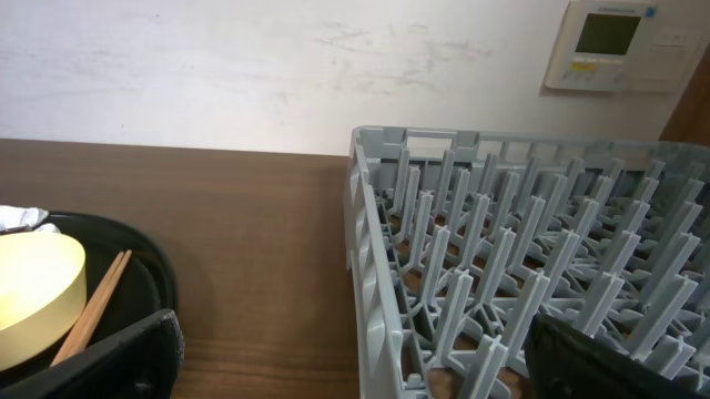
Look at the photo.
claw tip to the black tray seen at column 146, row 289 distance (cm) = 29.5
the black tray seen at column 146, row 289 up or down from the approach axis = down
